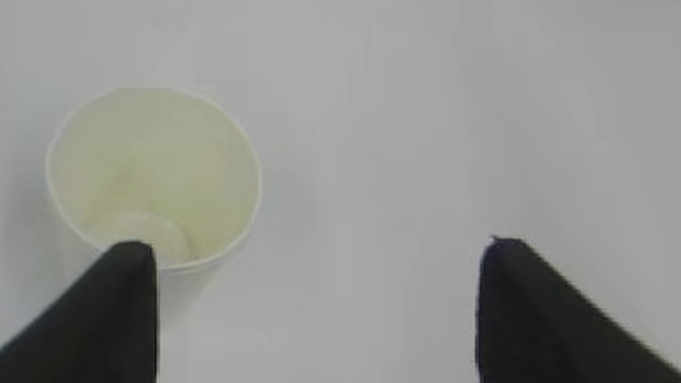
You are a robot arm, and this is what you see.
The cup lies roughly 23.0 centimeters from the fingertips.
